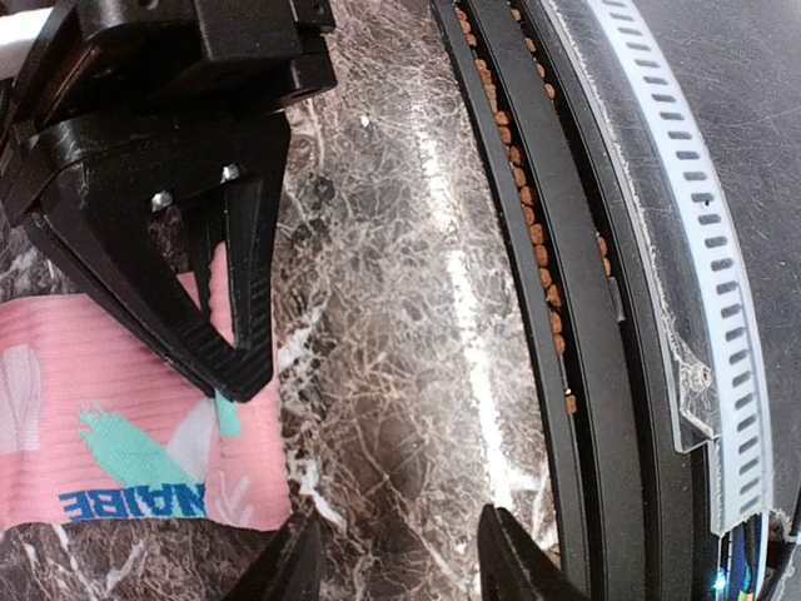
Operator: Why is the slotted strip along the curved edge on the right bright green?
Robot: The slotted strip isn't green; it is white.
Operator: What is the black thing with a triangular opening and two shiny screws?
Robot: It is a finger of a robotic gripper.
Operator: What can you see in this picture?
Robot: A black robotic gripper is touching a pink ribbed fabric item on a dark marbled surface, with curved black tracks and a white slotted strip on the right.
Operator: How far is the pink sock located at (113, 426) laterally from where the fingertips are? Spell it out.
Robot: left: ten centimetres
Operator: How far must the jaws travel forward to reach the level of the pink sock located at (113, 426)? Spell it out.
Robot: three centimetres
